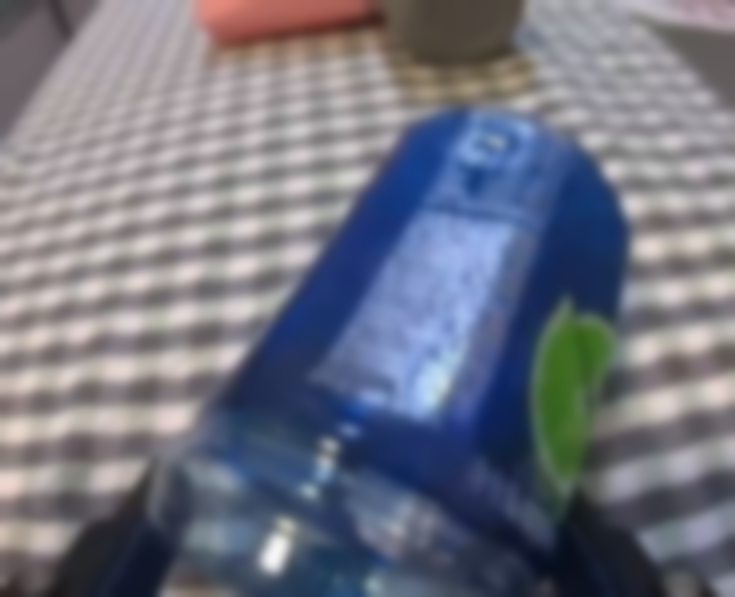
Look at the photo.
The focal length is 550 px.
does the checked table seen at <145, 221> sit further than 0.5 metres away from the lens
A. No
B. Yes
A
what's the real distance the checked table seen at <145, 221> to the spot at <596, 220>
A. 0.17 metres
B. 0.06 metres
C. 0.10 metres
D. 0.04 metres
A
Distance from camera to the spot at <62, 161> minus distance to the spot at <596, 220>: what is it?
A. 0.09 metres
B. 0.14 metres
B
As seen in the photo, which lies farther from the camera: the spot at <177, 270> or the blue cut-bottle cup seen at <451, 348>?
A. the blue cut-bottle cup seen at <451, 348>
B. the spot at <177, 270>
B
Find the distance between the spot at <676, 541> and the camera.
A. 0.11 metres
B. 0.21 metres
A
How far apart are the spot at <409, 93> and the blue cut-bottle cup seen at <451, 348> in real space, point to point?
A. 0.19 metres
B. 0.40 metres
A
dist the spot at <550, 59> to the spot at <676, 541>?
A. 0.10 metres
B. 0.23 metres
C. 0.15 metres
B
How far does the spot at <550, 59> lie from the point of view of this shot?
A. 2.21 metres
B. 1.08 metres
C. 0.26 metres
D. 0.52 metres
C
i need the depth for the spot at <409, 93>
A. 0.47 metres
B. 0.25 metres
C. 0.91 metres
B
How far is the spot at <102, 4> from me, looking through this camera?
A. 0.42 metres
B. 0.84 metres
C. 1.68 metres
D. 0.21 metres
A
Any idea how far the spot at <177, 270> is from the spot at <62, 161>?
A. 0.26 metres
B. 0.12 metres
B
